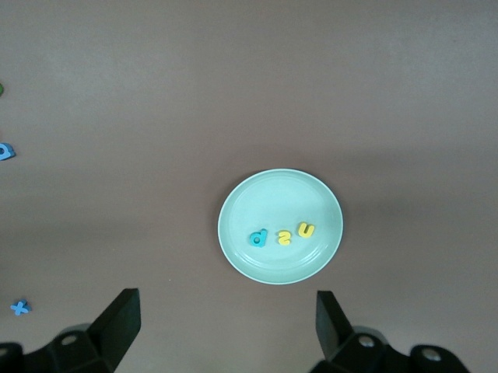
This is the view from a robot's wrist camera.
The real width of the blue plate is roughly 19.7 cm.
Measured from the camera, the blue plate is 48.8 cm away.
